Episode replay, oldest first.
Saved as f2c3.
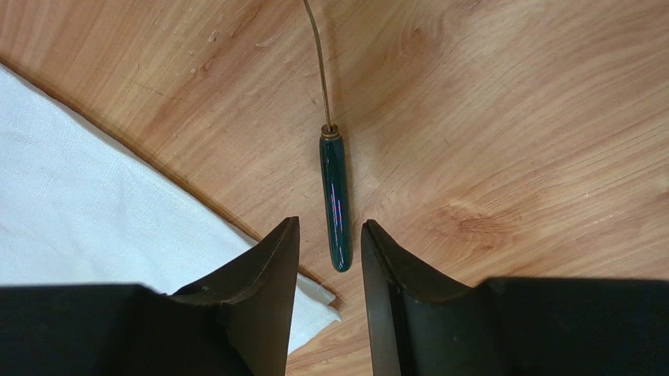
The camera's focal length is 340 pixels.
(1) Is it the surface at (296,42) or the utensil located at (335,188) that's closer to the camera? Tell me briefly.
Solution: The surface at (296,42) is closer.
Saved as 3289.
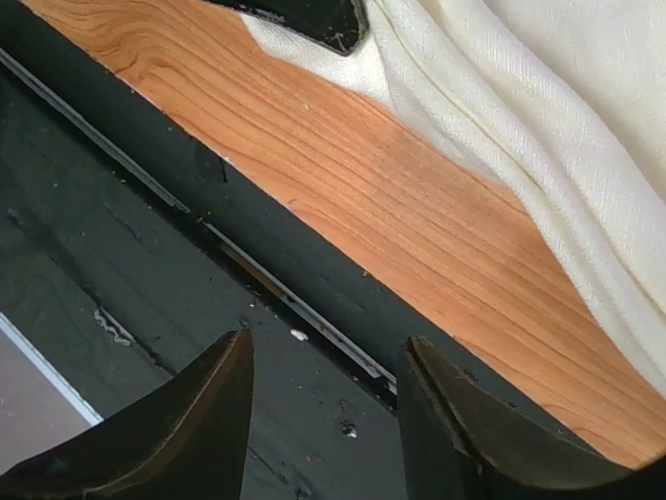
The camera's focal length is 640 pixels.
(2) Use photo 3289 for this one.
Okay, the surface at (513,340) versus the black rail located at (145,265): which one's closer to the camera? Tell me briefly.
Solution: That's the surface at (513,340).
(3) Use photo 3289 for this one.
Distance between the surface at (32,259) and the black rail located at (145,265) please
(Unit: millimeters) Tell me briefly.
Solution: Around 80 millimeters, point to point.
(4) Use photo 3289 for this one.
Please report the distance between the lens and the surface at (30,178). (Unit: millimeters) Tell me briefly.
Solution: About 327 millimeters from the camera.
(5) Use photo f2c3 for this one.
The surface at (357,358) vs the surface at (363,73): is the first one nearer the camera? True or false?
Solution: False.
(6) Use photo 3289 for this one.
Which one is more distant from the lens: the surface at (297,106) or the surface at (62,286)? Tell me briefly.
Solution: It would be the surface at (62,286).
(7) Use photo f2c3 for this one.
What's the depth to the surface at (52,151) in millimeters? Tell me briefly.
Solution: Approximately 192 millimeters.
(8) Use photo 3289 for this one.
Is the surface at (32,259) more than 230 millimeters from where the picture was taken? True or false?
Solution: True.
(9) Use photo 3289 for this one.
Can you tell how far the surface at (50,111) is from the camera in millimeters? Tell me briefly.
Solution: Its depth is about 318 millimeters.
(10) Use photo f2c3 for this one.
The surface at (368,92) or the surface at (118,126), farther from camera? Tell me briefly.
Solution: Looks like the surface at (118,126).
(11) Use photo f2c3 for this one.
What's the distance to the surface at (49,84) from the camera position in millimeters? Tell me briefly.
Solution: Roughly 169 millimeters.
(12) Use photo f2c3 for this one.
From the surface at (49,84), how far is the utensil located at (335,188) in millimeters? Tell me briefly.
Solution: ~155 millimeters
